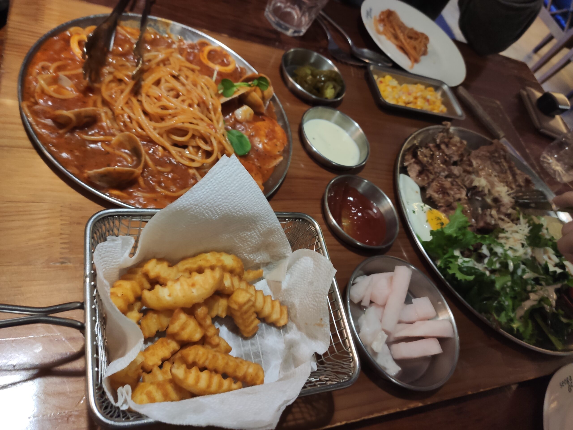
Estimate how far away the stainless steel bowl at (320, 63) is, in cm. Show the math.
Edges: (281, 58), (343, 96)
Real size ≈ 9.0 cm
Size in pixels = √((343 − 281)² + (96 − 58)²) = 73 px
Focal length ≈ 430 px
Depth = focal length × real size / size in pixels = 430 × 9.0 / 73 = 53.0 cm
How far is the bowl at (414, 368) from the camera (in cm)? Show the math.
Edges: (402, 259), (402, 387)
Real size ≈ 11.5 cm
Size in pixels = 387 − 259 = 128 px
Depth = focal length × real size / size in pixels = 430 × 11.5 / 128 = 38.6 cm
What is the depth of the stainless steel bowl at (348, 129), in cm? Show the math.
Edges: (302, 139), (367, 139)
Real size ≈ 7.4 cm
Size in pixels = 367 − 302 = 65 px
Depth = focal length × real size / size in pixels = 430 × 7.4 / 65 = 49.0 cm
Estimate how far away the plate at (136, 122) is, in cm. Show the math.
Edges: (20, 114), (284, 114)
Real size ≈ 25.4 cm
Size in pixels = 284 − 20 = 264 px
Depth = focal length × real size / size in pixels = 430 × 25.4 / 264 = 41.4 cm
